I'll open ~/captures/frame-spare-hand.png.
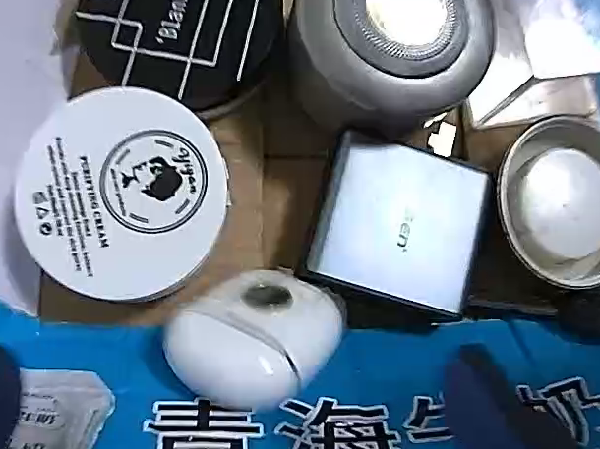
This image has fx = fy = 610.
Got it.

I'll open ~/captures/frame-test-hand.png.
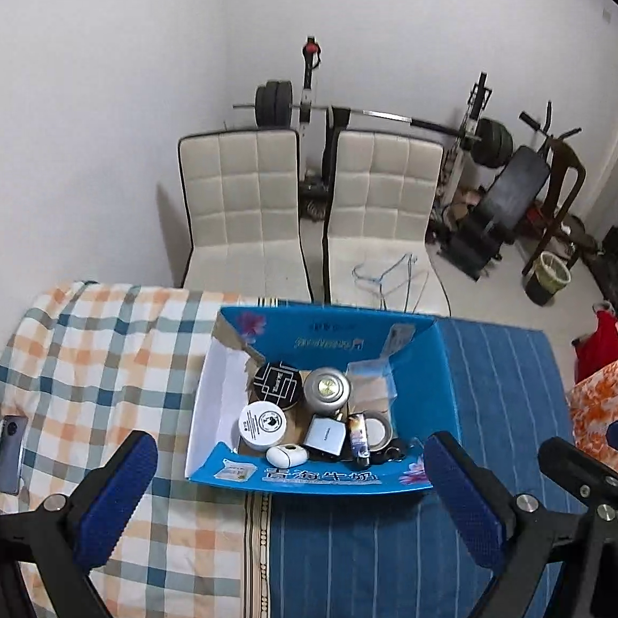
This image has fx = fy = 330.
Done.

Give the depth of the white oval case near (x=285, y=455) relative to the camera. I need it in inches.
roughly 16.1 inches
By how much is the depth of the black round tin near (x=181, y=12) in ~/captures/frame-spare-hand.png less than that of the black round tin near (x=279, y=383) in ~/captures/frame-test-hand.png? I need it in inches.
11.0 inches
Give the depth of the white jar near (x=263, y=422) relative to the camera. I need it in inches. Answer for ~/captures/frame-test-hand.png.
roughly 17.2 inches
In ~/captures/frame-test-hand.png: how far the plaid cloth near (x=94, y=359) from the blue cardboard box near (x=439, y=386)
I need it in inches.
roughly 22.0 inches
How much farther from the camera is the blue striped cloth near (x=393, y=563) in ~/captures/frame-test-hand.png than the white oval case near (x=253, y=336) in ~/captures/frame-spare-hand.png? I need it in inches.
7.7 inches
